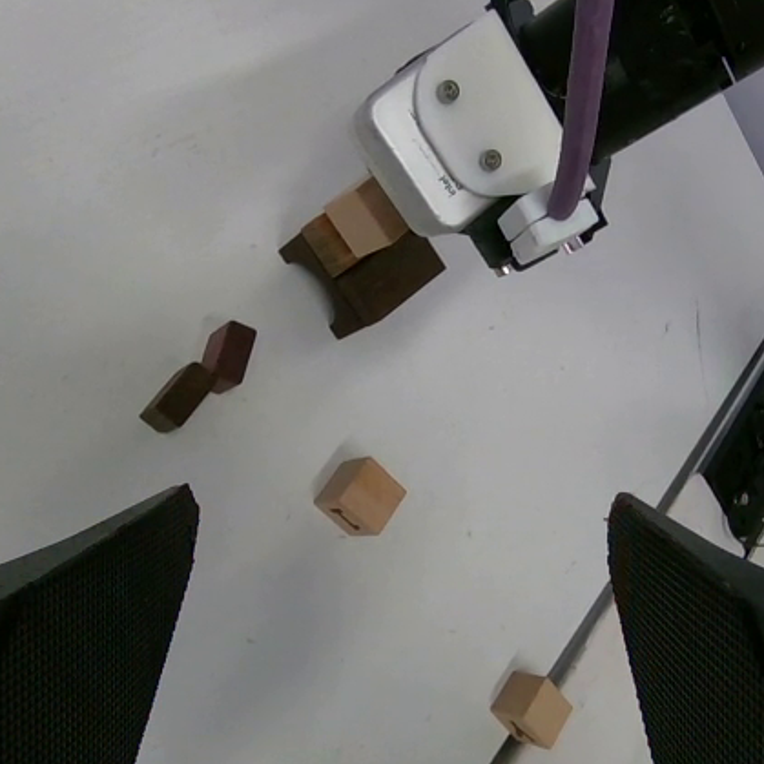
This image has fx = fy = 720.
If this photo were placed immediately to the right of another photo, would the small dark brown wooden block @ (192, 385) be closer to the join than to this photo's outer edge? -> yes
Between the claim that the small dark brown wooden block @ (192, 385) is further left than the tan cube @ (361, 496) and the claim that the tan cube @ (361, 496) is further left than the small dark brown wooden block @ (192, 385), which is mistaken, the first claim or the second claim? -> the second claim
